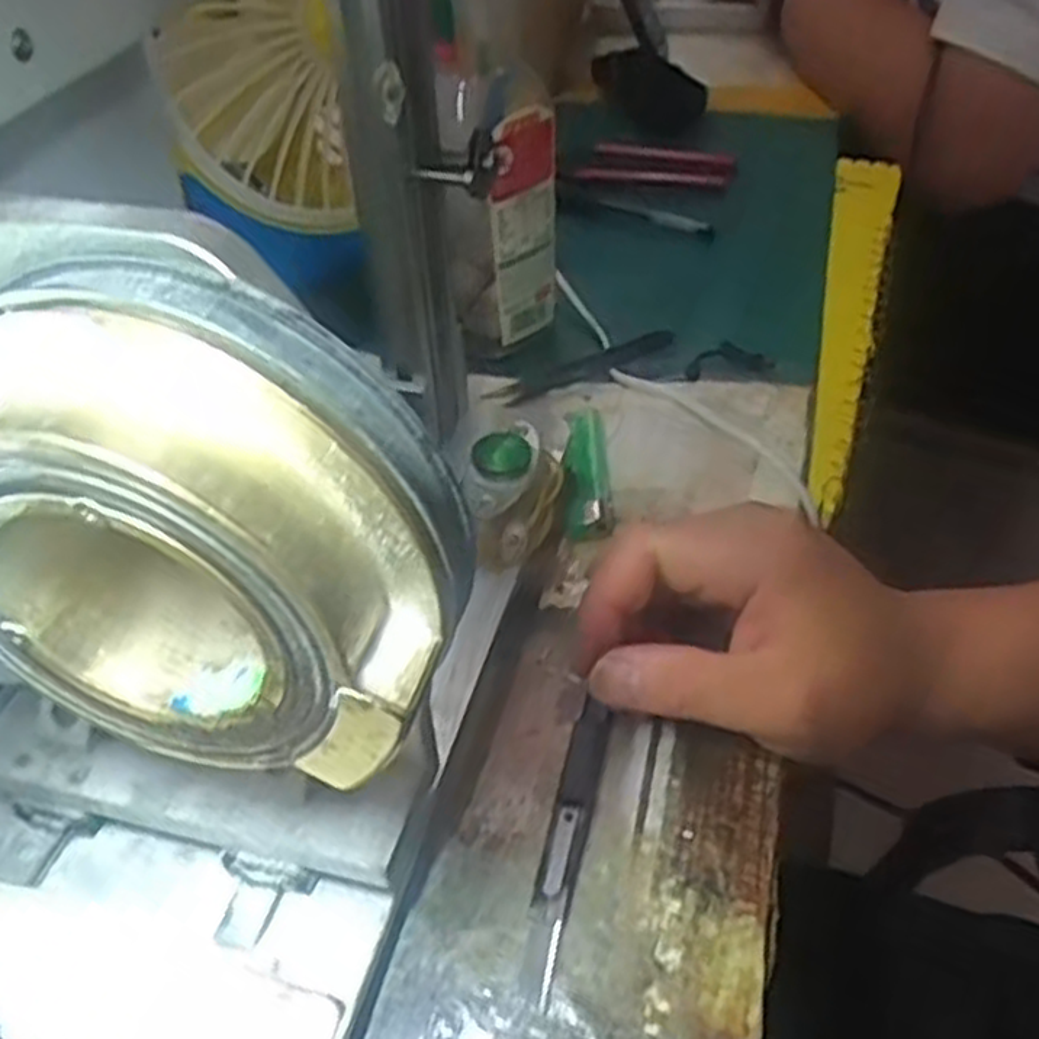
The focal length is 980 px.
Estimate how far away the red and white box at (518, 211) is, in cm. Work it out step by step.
Edge pixels: (523, 107), (522, 341)
Actual size parallel to the image plane ~ 11.5 cm
Size in pixels = sqrt((523 - 522)**2 + (341 - 107)**2) = 234 px
Depth = focal length * actual size / size in pixels = 980 * 11.5 / 234 = 48.2 cm
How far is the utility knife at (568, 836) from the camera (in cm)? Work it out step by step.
Edge pixels: (607, 709), (537, 1007)
Actual size parallel to the image plane ~ 9.8 cm
Size in pixels = sqrt((607 - 537)**2 + (1007 - 709)**2) = 306 px
Depth = focal length * actual size / size in pixels = 980 * 9.8 / 306 = 31.4 cm
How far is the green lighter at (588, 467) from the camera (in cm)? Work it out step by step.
Edge pixels: (576, 411), (592, 539)
Actual size parallel to the image plane ~ 5.7 cm
Size in pixels = sqrt((592 - 576)**2 + (539 - 411)**2) = 129 px
Depth = focal length * actual size / size in pixels = 980 * 5.7 / 129 = 43.3 cm
